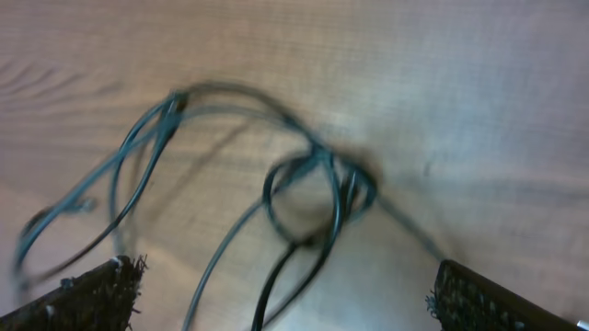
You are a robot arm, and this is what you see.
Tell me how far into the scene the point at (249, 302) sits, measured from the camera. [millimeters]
Roughly 207 millimeters from the viewpoint.
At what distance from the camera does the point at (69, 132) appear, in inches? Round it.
10 inches.
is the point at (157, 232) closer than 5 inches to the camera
Nope.
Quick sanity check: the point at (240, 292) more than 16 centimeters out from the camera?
Yep.
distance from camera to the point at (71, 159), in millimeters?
About 264 millimeters from the camera.
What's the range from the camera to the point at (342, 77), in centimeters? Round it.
Depth: 19 centimeters.
